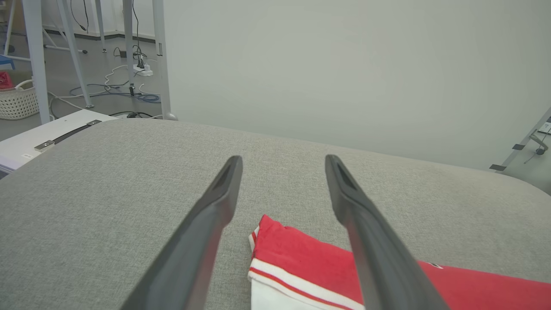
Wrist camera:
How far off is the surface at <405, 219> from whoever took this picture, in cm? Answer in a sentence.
The camera is separated from the surface at <405, 219> by 29.0 centimetres.
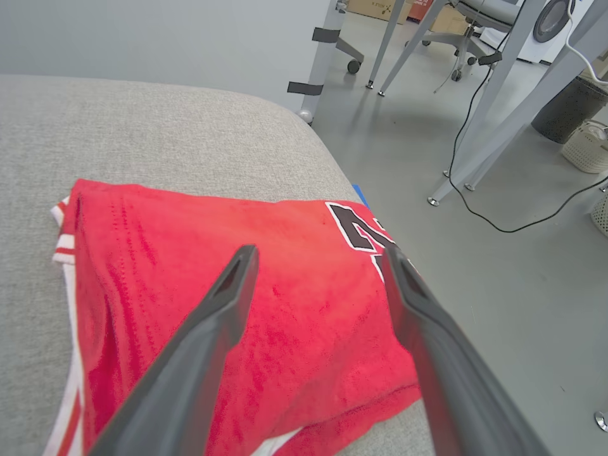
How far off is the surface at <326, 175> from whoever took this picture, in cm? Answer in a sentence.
The camera is separated from the surface at <326, 175> by 32.6 centimetres.
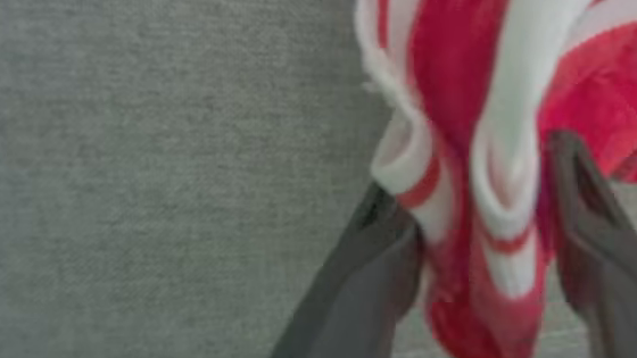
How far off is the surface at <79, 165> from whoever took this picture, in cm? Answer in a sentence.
The camera is separated from the surface at <79, 165> by 11.5 centimetres.
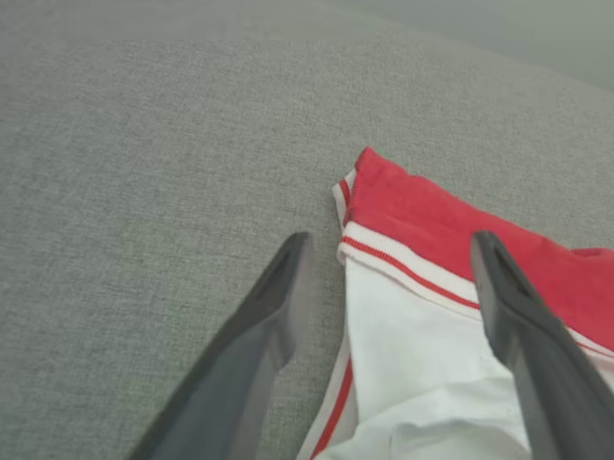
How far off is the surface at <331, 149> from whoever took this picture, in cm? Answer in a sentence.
The camera is separated from the surface at <331, 149> by 23.0 centimetres.
